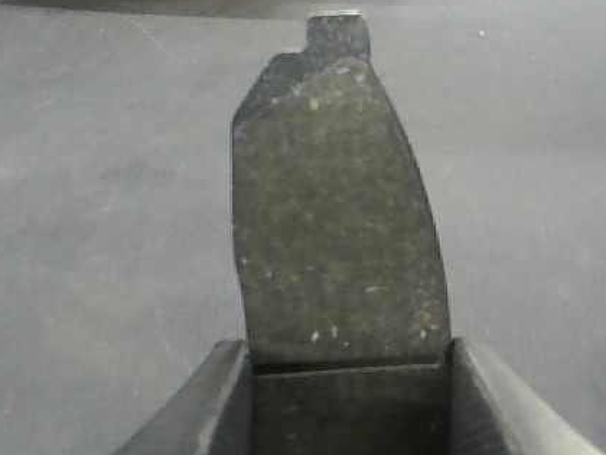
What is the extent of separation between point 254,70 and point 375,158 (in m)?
0.73

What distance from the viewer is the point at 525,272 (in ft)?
1.64

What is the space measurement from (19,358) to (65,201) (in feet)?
0.62

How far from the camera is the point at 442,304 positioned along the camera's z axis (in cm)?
11.7

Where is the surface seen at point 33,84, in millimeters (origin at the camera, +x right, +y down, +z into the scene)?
(-313, -168, 859)

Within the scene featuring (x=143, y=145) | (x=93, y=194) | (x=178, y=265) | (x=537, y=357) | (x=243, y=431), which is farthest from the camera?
(x=143, y=145)

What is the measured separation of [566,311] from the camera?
1.526 feet

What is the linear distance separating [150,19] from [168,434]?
976mm

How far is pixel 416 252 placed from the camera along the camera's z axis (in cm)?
11.7

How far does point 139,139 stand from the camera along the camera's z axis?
723 mm

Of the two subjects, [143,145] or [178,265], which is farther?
[143,145]

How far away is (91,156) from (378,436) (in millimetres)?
631

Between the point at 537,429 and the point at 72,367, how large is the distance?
17.10 inches

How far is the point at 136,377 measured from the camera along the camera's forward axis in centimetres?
46.6

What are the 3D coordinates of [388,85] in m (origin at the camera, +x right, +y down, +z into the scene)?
(0.092, -0.152, 0.758)

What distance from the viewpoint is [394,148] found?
0.382 feet

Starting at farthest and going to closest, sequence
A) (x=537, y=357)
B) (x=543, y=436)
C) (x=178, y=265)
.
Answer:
(x=178, y=265) > (x=537, y=357) > (x=543, y=436)

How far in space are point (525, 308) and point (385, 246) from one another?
0.38 meters

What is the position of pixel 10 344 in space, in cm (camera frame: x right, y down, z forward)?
(-19.8, 7.9, 50.6)

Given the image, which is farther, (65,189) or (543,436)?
(65,189)

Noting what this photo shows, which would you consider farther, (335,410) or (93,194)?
(93,194)

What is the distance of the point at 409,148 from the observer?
117 mm

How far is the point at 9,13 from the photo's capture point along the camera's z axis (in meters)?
1.07
